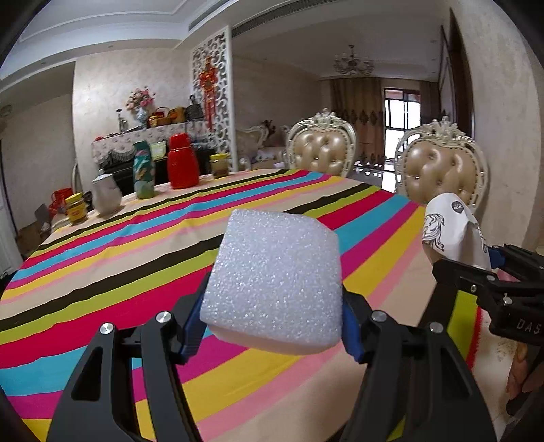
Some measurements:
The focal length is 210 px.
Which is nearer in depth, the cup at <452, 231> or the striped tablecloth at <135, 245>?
cup
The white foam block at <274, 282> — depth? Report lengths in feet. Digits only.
0.3
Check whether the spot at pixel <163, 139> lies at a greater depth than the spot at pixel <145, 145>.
yes
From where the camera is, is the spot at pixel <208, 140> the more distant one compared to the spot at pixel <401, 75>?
no
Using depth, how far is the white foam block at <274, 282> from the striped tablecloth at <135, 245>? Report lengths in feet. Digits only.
1.5
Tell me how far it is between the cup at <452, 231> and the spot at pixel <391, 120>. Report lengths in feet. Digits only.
18.3
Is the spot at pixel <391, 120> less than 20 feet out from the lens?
yes
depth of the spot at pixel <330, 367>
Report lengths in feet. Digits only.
0.5
